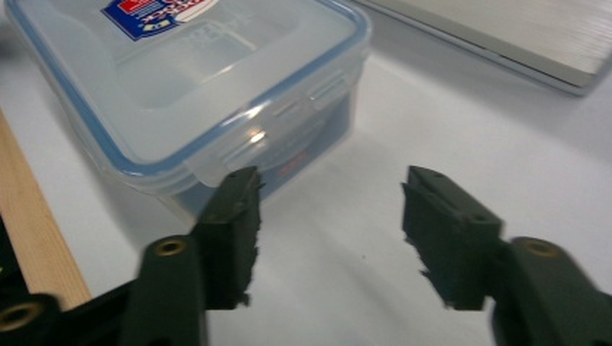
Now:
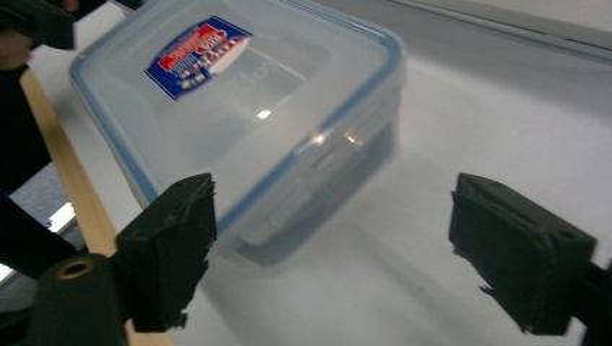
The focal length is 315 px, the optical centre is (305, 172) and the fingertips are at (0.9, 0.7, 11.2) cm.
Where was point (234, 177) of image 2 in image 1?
[191, 118]
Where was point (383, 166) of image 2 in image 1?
[338, 143]
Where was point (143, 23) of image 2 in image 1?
out of view
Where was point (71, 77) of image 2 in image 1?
[7, 6]
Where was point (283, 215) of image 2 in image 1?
[239, 159]
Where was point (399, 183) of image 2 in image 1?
[351, 161]
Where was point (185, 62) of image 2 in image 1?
[149, 7]
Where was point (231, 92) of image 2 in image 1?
[196, 41]
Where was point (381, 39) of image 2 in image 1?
[350, 14]
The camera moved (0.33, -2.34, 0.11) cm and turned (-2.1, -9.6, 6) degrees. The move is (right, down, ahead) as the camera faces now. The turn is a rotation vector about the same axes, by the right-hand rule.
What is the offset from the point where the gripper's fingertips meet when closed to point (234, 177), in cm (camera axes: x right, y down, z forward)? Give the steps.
In image 1: (191, 118)
Lens distortion: small
Without the rotation = (191, 118) rotated by (2.1, 9.6, -6) degrees = (242, 118)
Shift in y = 118 - 177 = -59 px
Pixels from centre = 118 - 172 = -54 px
Depth = (focal length × move down - pixels from centre × move ahead) / shift = (315 × (-2.34) - (-54) × 0.11) / (-59) = (-737.1 - (-5.94)) / (-59) = -731.16 / (-59) = 12.4 cm
Right of the camera = (x - centre x) × depth / focal length = (234 - 305) × 12.4 / 315 = -2.8 cm
Down from the camera = (y - centre y) × depth / focal length = (177 - 172) × 12.4 / 315 = 0.2 cm
Offset = (right, down, depth) - fingertips = (-2.8, 0.2, 12.4) - (0.9, 0.7, 11.2) = (-3.7, -0.5, 1.2) cm
Would the fingertips close on that exact spot? maybe
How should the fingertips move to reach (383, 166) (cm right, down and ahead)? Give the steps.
In image 1: (338, 143)
Lens distortion: small
Without the rotation = (338, 143) rotated by (2.1, 9.6, -6) degrees = (389, 124)
Shift in y = 124 - 166 = -42 px
Pixels from centre = 124 - 172 = -48 px
Depth = (focal length × move down - pixels from centre × move ahead) / shift = (315 × (-2.34) - (-48) × 0.11) / (-42) = (-737.1 - (-5.28)) / (-42) = -731.82 / (-42) = 17.4 cm
Right of the camera = (x - centre x) × depth / focal length = (383 - 305) × 17.4 / 315 = 4.3 cm
Down from the camera = (y - centre y) × depth / focal length = (166 - 172) × 17.4 / 315 = -0.3 cm
Offset = (right, down, depth) - fingertips = (4.3, -0.3, 17.4) - (0.9, 0.7, 11.2) = (3.4, -1.0, 6.2) cm
Would the fingertips close on that exact spot? no
